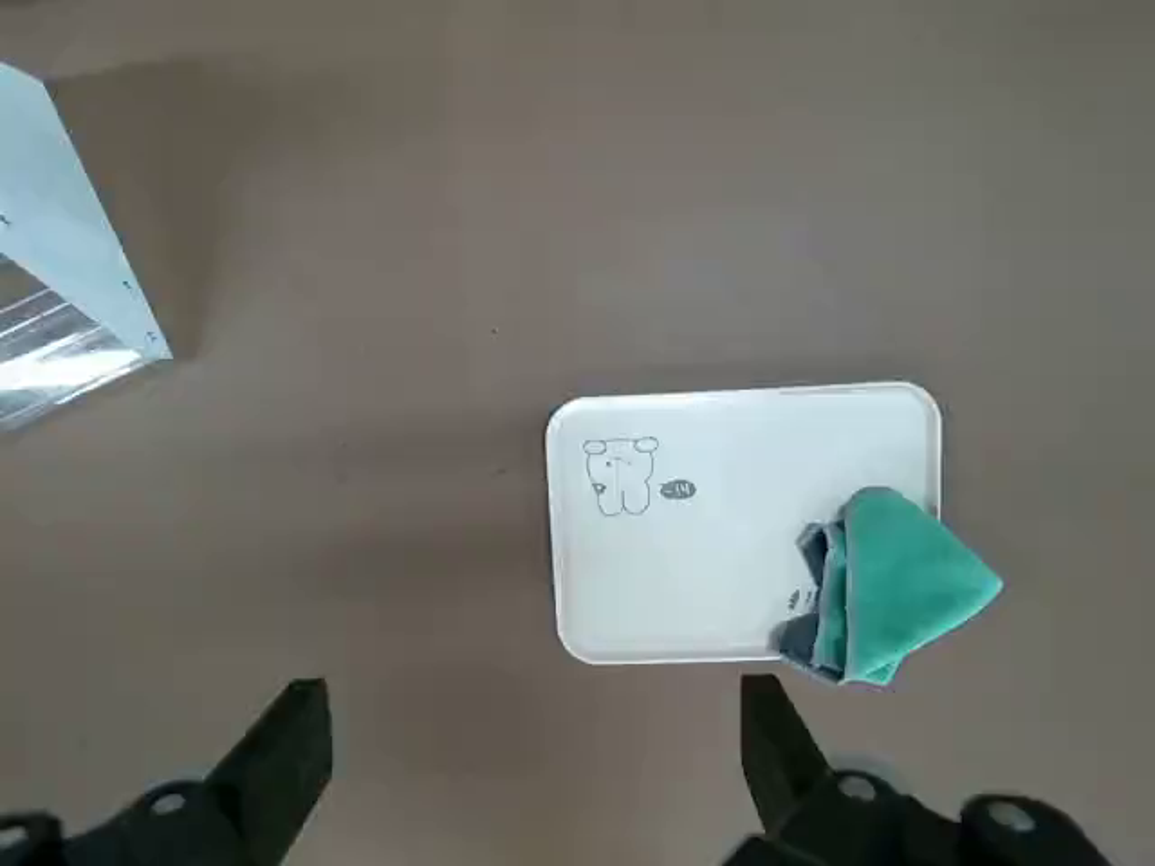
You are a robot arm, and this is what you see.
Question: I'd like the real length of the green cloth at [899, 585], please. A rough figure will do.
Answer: 163 mm

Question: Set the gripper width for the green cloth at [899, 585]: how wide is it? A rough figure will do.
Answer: 113 mm

